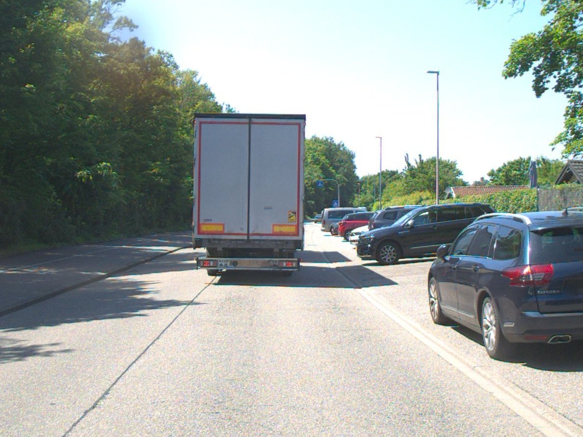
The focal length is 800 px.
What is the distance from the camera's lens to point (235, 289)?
1704 centimetres

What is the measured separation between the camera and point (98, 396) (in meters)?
6.81

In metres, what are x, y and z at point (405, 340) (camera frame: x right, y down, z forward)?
(1.44, 1.46, 10.17)

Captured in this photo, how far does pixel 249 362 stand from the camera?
27.5 feet

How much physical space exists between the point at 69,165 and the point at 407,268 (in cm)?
1615

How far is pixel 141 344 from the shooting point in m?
9.60

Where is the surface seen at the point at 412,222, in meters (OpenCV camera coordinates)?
(3.64, 0.11, 24.34)

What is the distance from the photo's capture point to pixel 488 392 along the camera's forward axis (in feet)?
23.8

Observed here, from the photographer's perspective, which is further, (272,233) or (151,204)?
(151,204)

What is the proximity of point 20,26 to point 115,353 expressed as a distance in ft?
63.3

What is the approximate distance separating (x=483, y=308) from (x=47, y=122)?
2258cm

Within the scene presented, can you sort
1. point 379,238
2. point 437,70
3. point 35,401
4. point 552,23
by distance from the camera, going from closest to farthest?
point 35,401 < point 552,23 < point 379,238 < point 437,70

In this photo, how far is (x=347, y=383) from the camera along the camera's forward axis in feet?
24.1

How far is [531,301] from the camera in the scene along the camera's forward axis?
25.9 ft

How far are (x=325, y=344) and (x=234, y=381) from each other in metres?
2.44

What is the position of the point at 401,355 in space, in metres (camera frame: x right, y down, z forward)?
(1.24, 1.47, 9.08)

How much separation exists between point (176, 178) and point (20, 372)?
5298 cm

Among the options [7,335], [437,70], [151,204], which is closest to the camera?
[7,335]

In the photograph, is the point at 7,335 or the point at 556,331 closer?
the point at 556,331

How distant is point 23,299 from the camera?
604 inches

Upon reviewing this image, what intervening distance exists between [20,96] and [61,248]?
10573mm

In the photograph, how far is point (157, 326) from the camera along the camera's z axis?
11.2 m
